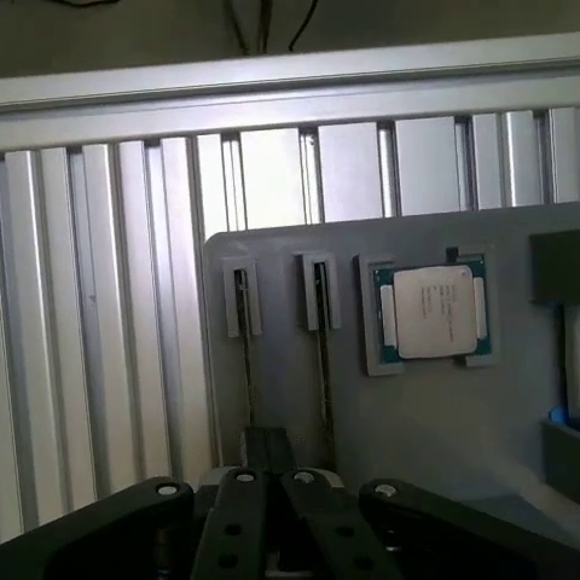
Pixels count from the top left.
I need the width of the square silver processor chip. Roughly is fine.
It measures about 4 centimetres.

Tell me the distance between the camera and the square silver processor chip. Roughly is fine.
Maybe 22 centimetres.

